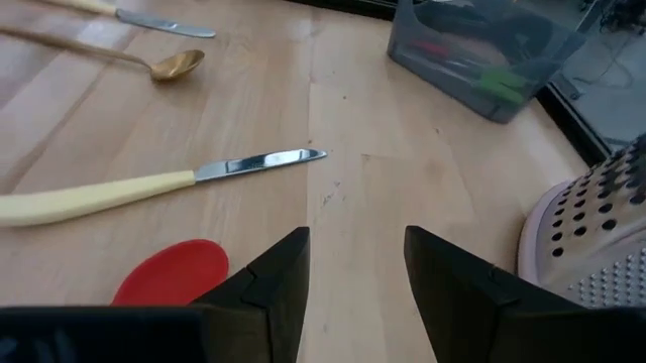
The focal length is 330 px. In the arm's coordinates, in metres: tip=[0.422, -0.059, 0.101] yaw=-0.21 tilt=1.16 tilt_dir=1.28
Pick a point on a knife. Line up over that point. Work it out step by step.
Knife: at (47, 207)
Going straight down, the gripper lands at: (313, 345)
Offset right in the image ≈ -0.161 m
Offset up in the image ≈ 0.059 m
Image right, in the arm's axes = (cos(yaw), sin(yaw)) = (cos(-0.21), sin(-0.21)) = (0.978, -0.208)
Image up, in the arm's axes = (-sin(yaw), cos(yaw)) = (0.208, 0.978)
Move = offset right * image right + offset up * image up = -0.161 * (0.978, -0.208) + 0.059 * (0.208, 0.978) = (-0.145, 0.091) m
Goal = tip + move = (0.422, -0.059) + (-0.145, 0.091) = (0.277, 0.032) m
Distance to move = sqrt((-0.145)^2 + 0.091^2) = 0.171 m
Already lined up (within 0.02 m)? 0.171 >= 0.02, so no
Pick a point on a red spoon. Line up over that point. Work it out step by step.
Red spoon: at (185, 270)
Going straight down, the gripper lands at: (313, 345)
Offset right in the image ≈ -0.074 m
Offset up in the image ≈ 0.028 m
Image right, in the arm's axes = (cos(yaw), sin(yaw)) = (cos(-0.21), sin(-0.21)) = (0.978, -0.208)
Image up, in the arm's axes = (-sin(yaw), cos(yaw)) = (0.208, 0.978)
Move = offset right * image right + offset up * image up = -0.074 * (0.978, -0.208) + 0.028 * (0.208, 0.978) = (-0.067, 0.043) m
Goal = tip + move = (0.422, -0.059) + (-0.067, 0.043) = (0.355, -0.016) m
Distance to move = sqrt((-0.067)^2 + 0.043^2) = 0.080 m
Already lined up (within 0.02 m)? 0.080 >= 0.02, so no
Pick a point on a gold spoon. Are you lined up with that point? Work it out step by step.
Gold spoon: at (176, 66)
Going straight down, the gripper lands at: (313, 345)
Offset right in the image ≈ -0.138 m
Offset up in the image ≈ 0.220 m
Image right, in the arm's axes = (cos(yaw), sin(yaw)) = (cos(-0.21), sin(-0.21)) = (0.978, -0.208)
Image up, in the arm's axes = (-sin(yaw), cos(yaw)) = (0.208, 0.978)
Move = offset right * image right + offset up * image up = -0.138 * (0.978, -0.208) + 0.220 * (0.208, 0.978) = (-0.089, 0.244) m
Goal = tip + move = (0.422, -0.059) + (-0.089, 0.244) = (0.333, 0.185) m
Distance to move = sqrt((-0.089)^2 + 0.244^2) = 0.260 m
Lined up (within 0.02 m)? 0.260 >= 0.02, so no
